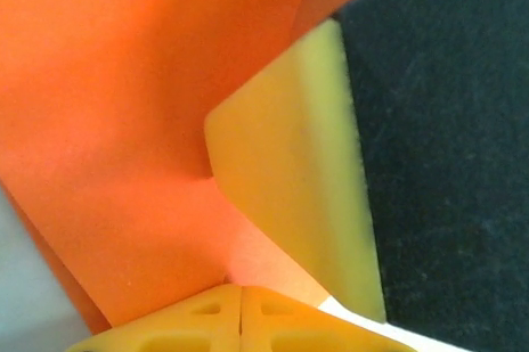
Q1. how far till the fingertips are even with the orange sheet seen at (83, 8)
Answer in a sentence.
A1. It's 0.6 cm.

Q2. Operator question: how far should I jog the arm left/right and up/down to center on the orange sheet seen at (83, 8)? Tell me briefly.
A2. Approximately 2.6 cm left and 6.0 cm up.

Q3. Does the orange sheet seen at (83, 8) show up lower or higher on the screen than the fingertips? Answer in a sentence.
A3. The orange sheet seen at (83, 8) is higher in the 2D image.

